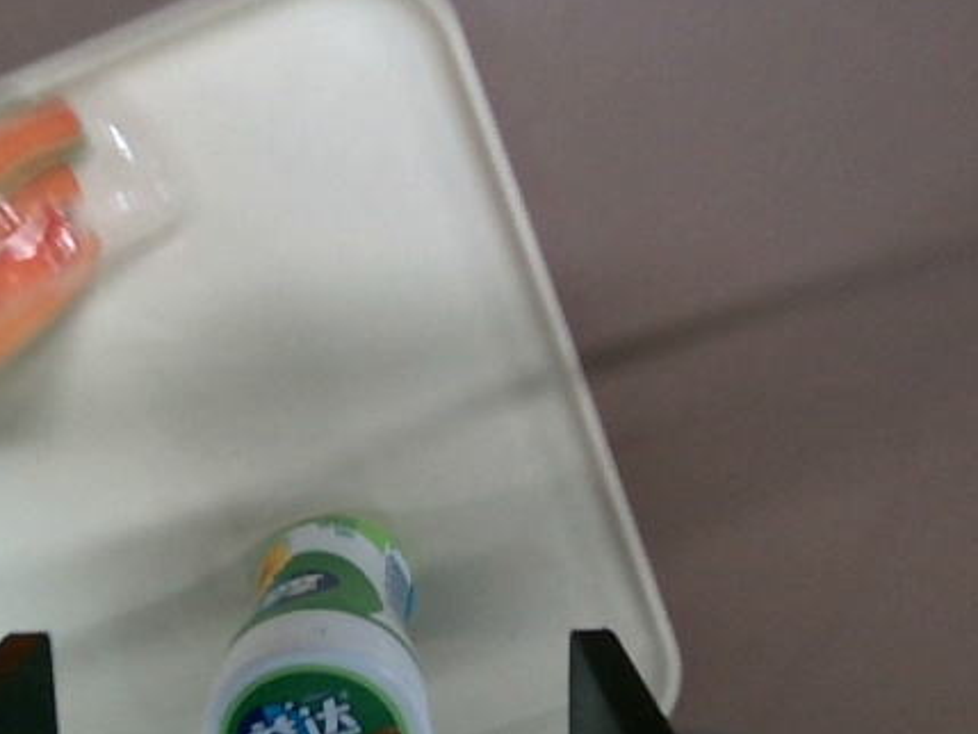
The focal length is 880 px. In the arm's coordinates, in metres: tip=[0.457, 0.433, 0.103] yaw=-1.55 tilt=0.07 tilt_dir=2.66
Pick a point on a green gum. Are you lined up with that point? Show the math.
Green gum: pixel (318, 705)
Where the gripper would land: (357, 441)
Offset right in the picture ~ -0.003 m
Offset up in the picture ~ -0.024 m
Picture right, in the arm's axes = (cos(yaw), sin(yaw)) = (cos(-1.55), sin(-1.55)) = (0.021, -1.000)
Picture up, in the arm's axes = (-sin(yaw), cos(yaw)) = (1.000, 0.021)
Move = offset right * picture right + offset up * picture up = -0.003 * (0.021, -1.000) + (-0.024) * (1.000, 0.021) = (-0.024, 0.002) m
New position = tip + move = (0.457, 0.433) + (-0.024, 0.002) = (0.433, 0.435) m
Length of the move = sqrt((-0.024)**2 + 0.002**2) = 0.024 m
Lined up (within 0.02 m)? 0.024 >= 0.02, so no
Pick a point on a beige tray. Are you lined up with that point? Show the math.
Beige tray: pixel (318, 315)
Where the gripper would land: (357, 441)
Offset right in the picture ~ -0.011 m
Offset up in the picture ~ 0.039 m
Picture right, in the arm's axes = (cos(yaw), sin(yaw)) = (cos(-1.55), sin(-1.55)) = (0.021, -1.000)
Picture up, in the arm's axes = (-sin(yaw), cos(yaw)) = (1.000, 0.021)
Move = offset right * picture right + offset up * picture up = -0.011 * (0.021, -1.000) + 0.039 * (1.000, 0.021) = (0.039, 0.012) m
New position = tip + move = (0.457, 0.433) + (0.039, 0.012) = (0.496, 0.445) m
Length of the move = sqrt(0.039**2 + 0.012**2) = 0.041 m
Lined up (within 0.02 m)? 0.041 >= 0.02, so no
